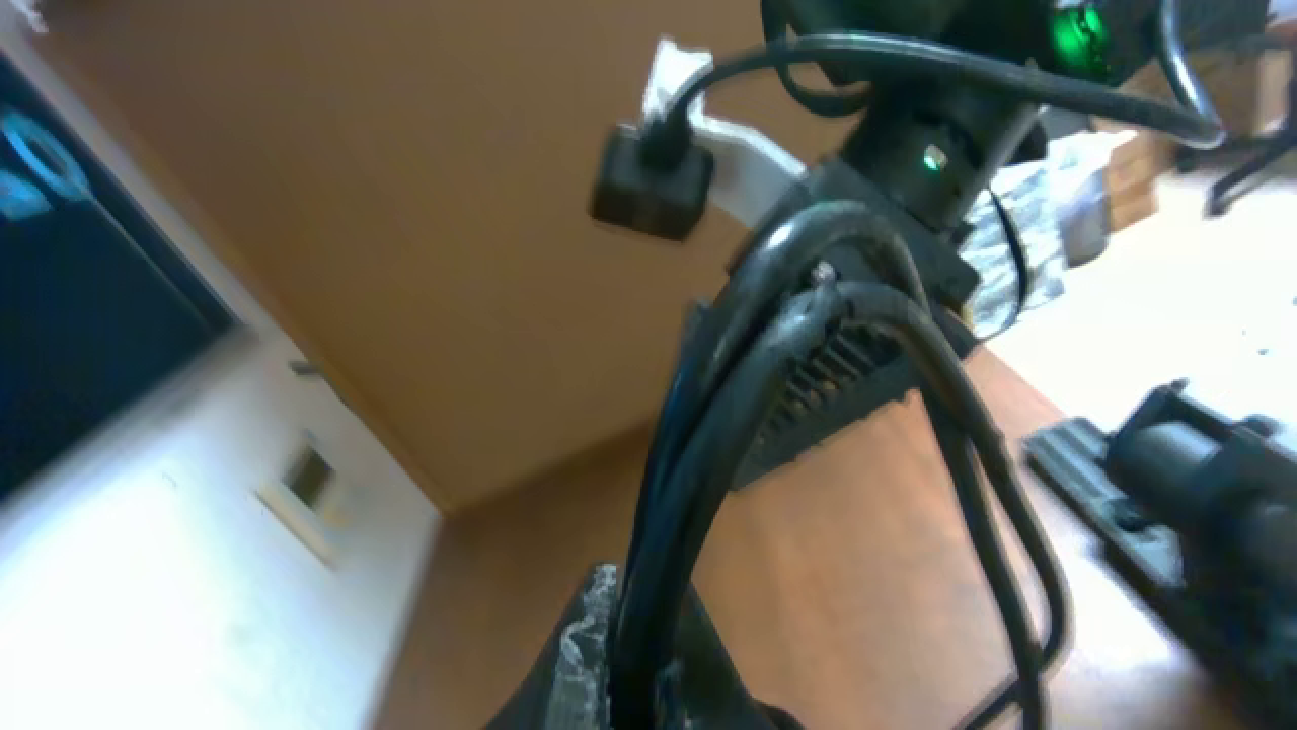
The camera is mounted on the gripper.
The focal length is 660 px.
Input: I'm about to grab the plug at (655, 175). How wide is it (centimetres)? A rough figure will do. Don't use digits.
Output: Four centimetres
